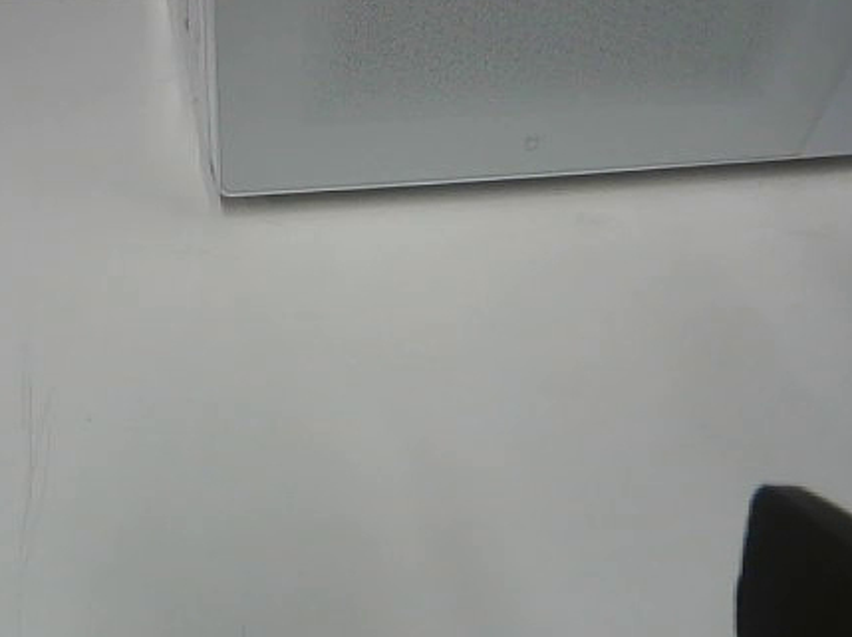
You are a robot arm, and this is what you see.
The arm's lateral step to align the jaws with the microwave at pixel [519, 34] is 8.6 centimetres right.
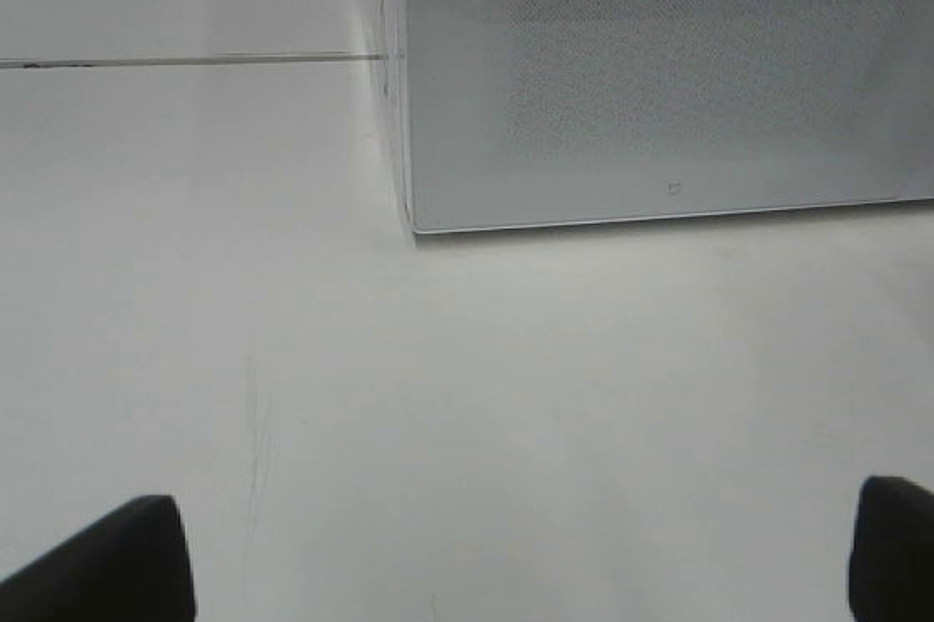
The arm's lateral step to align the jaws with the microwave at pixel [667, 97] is 8.8 centimetres right.
